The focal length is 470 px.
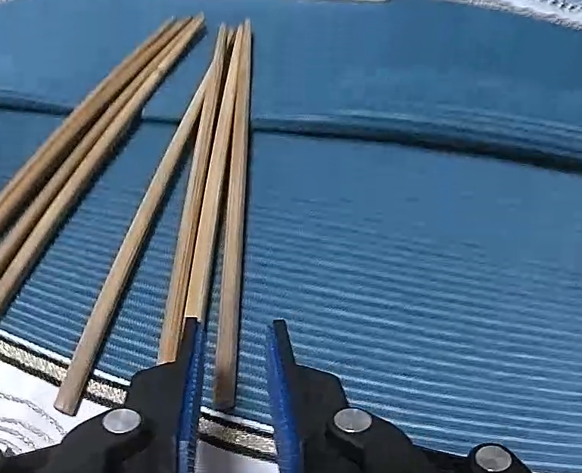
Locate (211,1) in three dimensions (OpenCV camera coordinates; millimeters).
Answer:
(-59, -186, 331)

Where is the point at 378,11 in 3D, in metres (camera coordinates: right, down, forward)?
(0.068, -0.162, 0.309)

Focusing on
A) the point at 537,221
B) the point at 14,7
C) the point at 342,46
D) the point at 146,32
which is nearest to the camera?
the point at 537,221

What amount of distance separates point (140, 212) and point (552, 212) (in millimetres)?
187

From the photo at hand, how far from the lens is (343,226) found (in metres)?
0.192

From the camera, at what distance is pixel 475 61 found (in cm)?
26.2

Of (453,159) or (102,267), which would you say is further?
(453,159)

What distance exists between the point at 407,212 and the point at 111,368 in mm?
134

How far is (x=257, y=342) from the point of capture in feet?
0.529

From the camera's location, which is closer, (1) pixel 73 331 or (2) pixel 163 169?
(1) pixel 73 331

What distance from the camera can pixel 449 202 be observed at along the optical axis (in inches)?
7.85

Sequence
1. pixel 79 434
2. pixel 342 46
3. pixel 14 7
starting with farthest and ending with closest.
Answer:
1. pixel 14 7
2. pixel 342 46
3. pixel 79 434

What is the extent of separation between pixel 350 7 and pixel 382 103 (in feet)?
0.440

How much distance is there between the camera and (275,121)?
0.750ft

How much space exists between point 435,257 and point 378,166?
0.182 ft

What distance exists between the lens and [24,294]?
17.3 centimetres

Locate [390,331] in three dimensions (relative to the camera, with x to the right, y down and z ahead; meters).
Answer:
(0.036, 0.034, 0.162)

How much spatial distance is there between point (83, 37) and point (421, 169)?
0.865ft

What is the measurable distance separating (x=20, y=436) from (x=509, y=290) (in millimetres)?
190

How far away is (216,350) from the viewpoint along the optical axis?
0.156 m

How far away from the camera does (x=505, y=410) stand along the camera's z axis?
14.0 cm

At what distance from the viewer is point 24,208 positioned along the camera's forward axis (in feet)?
0.666
